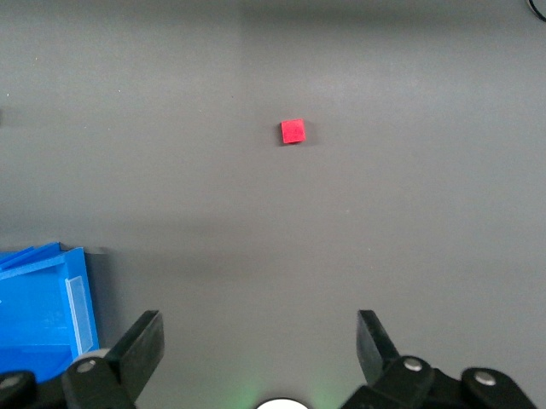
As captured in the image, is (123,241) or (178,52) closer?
(178,52)

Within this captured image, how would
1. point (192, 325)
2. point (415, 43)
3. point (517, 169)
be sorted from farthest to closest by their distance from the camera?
1. point (192, 325)
2. point (517, 169)
3. point (415, 43)

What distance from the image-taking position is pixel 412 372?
3.92 inches

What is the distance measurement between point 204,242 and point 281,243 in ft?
0.480

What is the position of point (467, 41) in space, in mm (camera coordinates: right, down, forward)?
(315, -269, 534)

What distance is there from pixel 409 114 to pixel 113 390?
0.585 metres

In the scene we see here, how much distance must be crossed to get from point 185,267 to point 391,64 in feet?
1.697

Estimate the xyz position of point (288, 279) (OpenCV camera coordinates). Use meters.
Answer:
(0.026, 0.143, 0.637)

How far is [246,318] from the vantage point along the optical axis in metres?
0.658

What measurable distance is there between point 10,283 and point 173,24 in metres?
0.580

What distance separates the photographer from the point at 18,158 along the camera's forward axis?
23.50 inches

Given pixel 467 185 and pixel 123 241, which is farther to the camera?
pixel 123 241

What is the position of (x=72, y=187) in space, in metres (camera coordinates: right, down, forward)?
(-0.374, -0.033, 0.606)

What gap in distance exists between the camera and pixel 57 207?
0.615 meters

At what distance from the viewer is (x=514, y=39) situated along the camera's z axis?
532mm

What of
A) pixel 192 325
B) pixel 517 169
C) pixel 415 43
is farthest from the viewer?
pixel 192 325

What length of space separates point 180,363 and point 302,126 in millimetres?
540

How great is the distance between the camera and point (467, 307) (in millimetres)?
640

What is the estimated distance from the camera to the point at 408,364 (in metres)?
0.104

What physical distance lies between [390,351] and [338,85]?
0.515 meters

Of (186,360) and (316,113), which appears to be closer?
(316,113)

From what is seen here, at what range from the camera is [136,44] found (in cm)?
54.8

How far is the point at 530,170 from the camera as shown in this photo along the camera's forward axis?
57.8 centimetres
